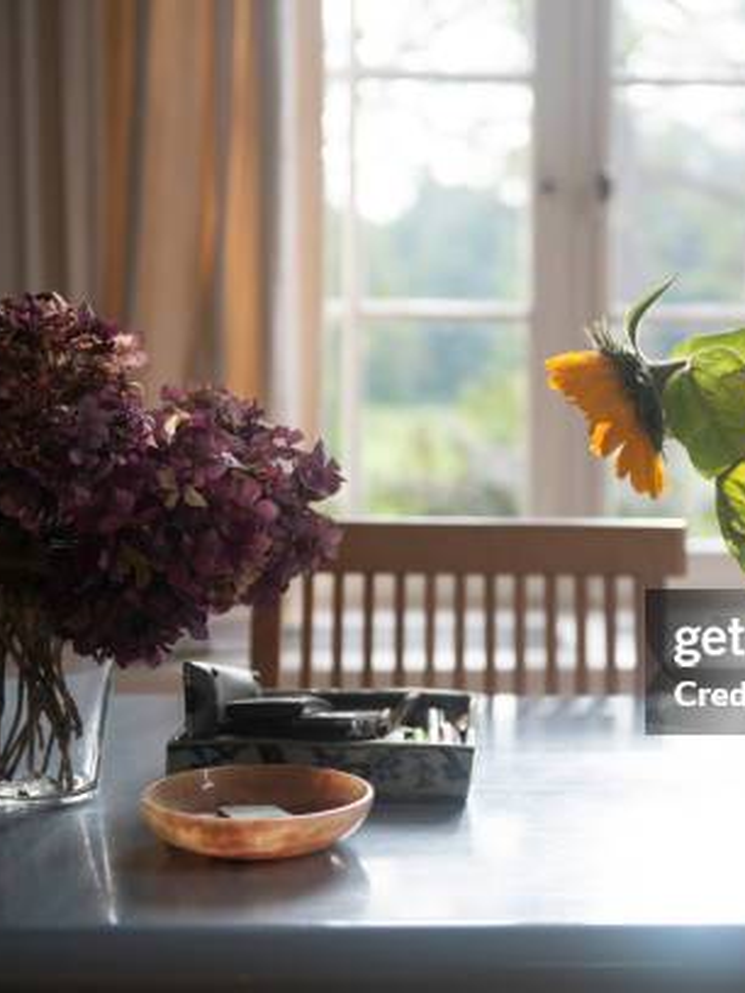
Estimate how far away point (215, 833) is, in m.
1.138
